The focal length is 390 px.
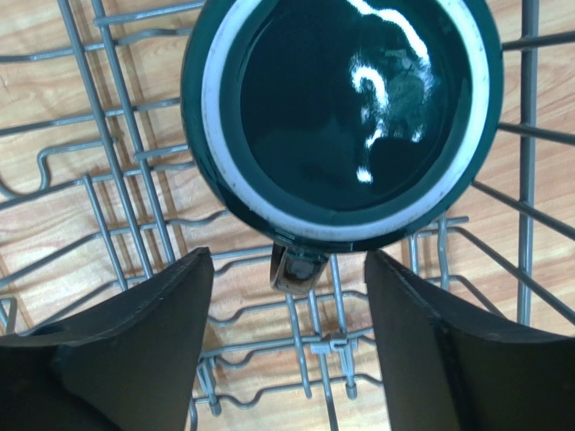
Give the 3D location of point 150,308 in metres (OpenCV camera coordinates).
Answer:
(-0.032, 0.021, 0.089)

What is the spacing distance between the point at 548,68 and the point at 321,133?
0.520 feet

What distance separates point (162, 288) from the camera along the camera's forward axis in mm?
102

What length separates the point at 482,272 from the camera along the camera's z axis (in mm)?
222

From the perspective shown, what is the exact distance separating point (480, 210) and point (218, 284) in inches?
5.90

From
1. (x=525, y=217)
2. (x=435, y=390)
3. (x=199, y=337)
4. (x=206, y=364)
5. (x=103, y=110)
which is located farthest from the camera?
(x=206, y=364)

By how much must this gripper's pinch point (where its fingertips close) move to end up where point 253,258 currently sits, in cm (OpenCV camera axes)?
(-1.9, 0.7, 6.4)

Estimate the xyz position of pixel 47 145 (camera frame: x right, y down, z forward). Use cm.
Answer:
(-11.9, -3.5, 19.0)

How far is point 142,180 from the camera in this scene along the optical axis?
19.8cm

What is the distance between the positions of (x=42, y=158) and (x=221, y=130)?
0.144m

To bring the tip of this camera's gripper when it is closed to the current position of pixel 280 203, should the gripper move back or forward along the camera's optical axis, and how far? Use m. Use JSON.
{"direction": "back", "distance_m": 0.049}

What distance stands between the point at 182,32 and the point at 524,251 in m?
0.178

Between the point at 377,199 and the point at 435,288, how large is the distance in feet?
0.094

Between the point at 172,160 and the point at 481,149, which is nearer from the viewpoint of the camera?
the point at 481,149

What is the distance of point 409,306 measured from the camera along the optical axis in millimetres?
94

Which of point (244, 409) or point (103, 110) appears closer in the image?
point (103, 110)

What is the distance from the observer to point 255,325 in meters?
0.228

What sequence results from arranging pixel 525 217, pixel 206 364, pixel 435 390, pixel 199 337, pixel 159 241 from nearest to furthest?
pixel 435 390, pixel 199 337, pixel 525 217, pixel 159 241, pixel 206 364

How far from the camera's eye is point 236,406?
24.8 centimetres

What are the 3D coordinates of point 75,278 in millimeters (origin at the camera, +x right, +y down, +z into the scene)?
(-118, 35, 214)

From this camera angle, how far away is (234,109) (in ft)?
0.303

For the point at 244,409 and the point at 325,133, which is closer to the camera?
the point at 325,133

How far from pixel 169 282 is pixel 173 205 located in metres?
0.102

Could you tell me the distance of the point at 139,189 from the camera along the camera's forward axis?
19.9 cm

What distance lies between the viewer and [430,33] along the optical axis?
8.7cm

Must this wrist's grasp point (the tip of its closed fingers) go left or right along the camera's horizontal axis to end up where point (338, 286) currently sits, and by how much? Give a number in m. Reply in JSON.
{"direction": "right", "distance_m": 0.028}

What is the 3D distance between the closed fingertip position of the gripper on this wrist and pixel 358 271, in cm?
8.3
